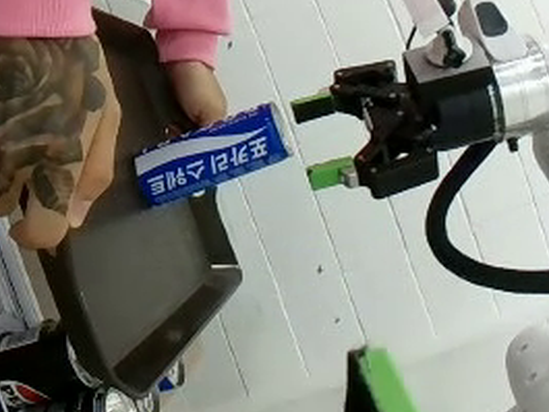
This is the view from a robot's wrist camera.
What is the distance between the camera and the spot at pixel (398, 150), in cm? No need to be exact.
The spot at pixel (398, 150) sits about 61cm away.
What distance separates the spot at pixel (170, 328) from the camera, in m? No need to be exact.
Roughly 0.64m.
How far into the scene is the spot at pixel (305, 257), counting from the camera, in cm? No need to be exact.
It's about 215cm away.
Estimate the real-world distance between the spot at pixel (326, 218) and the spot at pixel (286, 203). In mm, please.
The distance is about 119mm.
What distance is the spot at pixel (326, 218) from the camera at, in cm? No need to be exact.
It's about 212cm away.
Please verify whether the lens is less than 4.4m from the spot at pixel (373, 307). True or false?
True
